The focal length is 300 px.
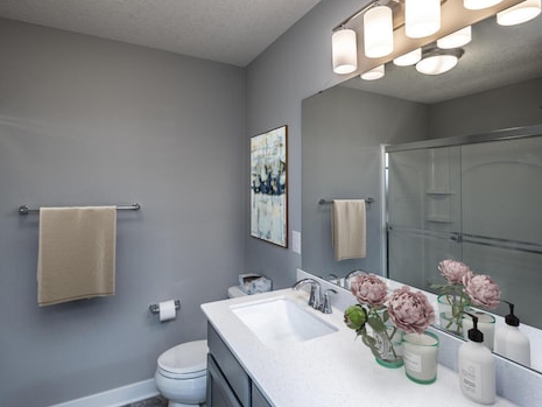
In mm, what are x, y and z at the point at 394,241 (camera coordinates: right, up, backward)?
(498, -155, -1192)

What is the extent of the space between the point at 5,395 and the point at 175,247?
1.24 m

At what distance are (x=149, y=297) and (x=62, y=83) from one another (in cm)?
149

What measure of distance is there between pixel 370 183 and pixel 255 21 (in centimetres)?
122

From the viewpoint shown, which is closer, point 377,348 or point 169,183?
point 377,348

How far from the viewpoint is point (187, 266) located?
222 cm

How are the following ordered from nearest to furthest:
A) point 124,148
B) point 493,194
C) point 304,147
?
point 493,194 < point 304,147 < point 124,148

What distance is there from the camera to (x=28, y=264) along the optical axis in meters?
1.83

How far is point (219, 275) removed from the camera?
91.7 inches

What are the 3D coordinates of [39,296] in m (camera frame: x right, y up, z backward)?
(-1.31, -0.53, -1.72)

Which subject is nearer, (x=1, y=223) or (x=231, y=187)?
(x=1, y=223)

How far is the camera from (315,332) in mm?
1314

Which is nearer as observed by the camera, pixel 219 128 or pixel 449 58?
pixel 449 58

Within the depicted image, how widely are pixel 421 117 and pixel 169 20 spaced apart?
60.8 inches

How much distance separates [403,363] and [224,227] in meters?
1.67

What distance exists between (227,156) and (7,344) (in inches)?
70.7

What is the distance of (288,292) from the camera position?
163 centimetres

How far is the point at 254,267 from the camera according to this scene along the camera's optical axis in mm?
2271

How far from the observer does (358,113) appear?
1355 mm

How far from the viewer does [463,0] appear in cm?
92

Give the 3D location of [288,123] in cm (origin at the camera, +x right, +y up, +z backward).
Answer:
(11, 49, -182)

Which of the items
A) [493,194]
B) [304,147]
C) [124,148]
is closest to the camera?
[493,194]

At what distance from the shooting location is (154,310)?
2.09 m
